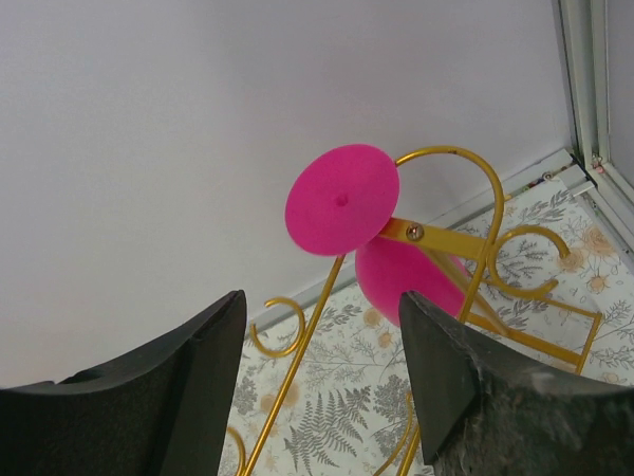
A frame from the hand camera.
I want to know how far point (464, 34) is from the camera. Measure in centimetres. 37.6 cm
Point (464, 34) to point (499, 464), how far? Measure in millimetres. 396 mm
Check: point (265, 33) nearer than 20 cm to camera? No
